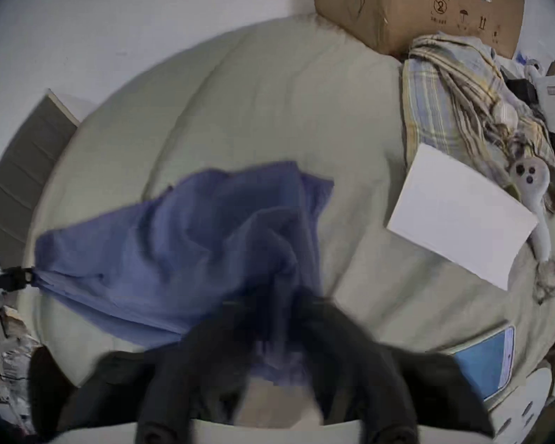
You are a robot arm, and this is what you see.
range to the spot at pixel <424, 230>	13.8 centimeters
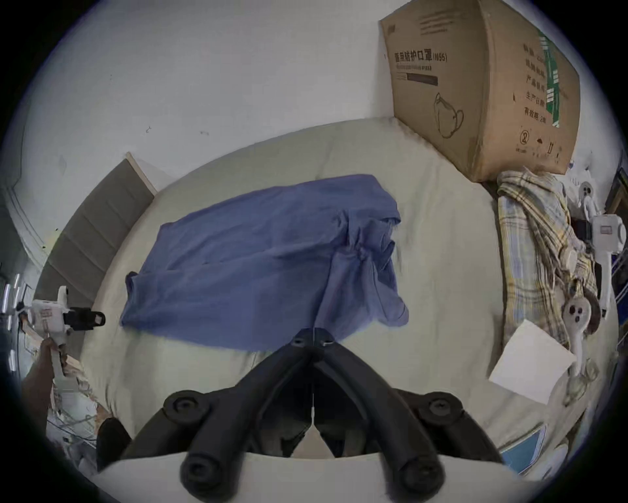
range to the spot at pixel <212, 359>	21.2 centimeters
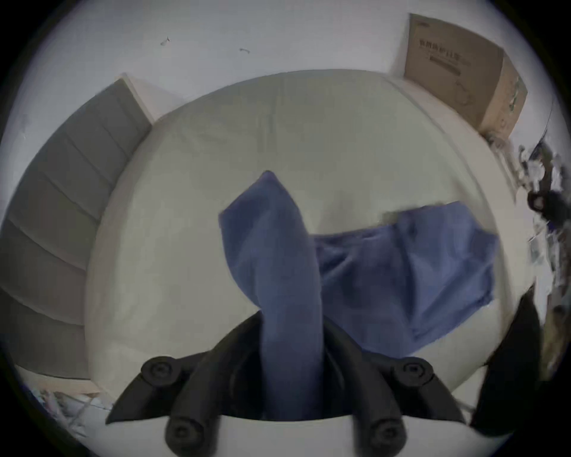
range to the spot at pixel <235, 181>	28.3 centimeters
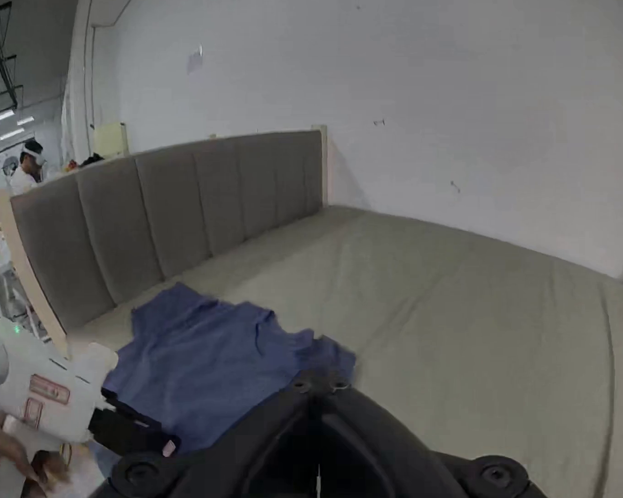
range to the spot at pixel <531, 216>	70.7 centimeters
